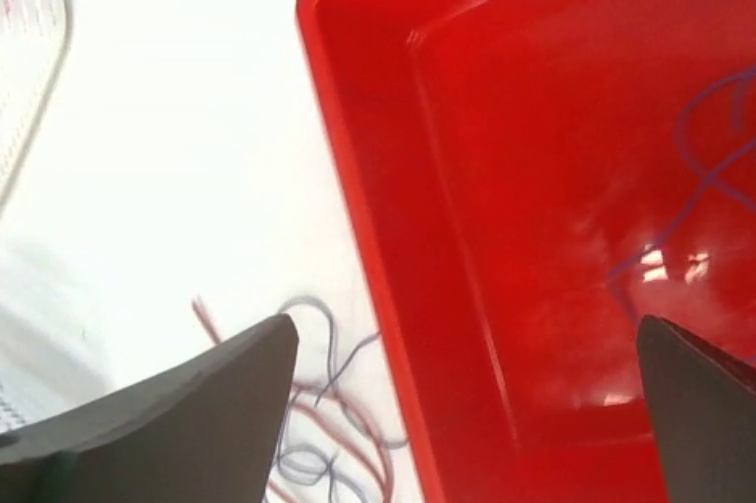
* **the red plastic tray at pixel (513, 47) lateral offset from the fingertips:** right by 2.6 cm
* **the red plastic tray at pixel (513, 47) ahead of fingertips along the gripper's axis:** 23.3 cm
